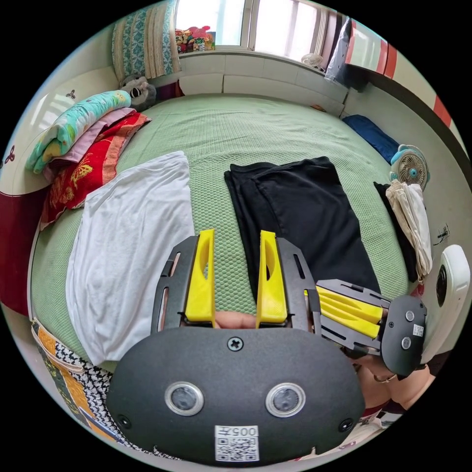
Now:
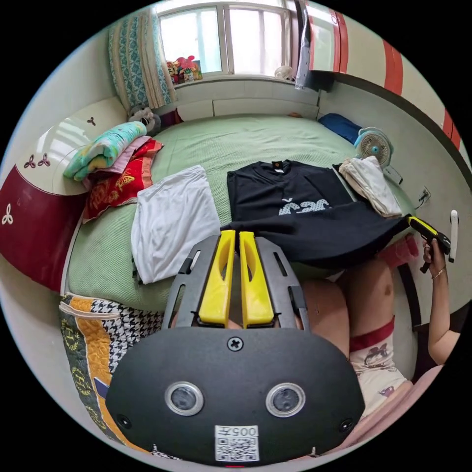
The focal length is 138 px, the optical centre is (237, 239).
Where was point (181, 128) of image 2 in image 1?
[179, 101]
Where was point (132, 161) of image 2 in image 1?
[98, 142]
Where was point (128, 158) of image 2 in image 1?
[92, 138]
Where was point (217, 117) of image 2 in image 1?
[225, 94]
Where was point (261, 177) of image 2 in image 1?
[287, 187]
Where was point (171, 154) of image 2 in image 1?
[154, 132]
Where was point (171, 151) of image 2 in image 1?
[156, 128]
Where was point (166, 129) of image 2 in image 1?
[162, 102]
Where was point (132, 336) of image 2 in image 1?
[102, 387]
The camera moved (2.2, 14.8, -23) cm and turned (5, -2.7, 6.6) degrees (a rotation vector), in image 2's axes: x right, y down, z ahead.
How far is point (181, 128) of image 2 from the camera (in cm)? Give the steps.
Match in image 1: (179, 101)
Lens distortion: too large to triangulate
Depth by eye ≈ 103.8 cm
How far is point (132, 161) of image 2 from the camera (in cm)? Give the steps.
Match in image 1: (98, 142)
Lens distortion: too large to triangulate
Depth by eye ≈ 56.0 cm
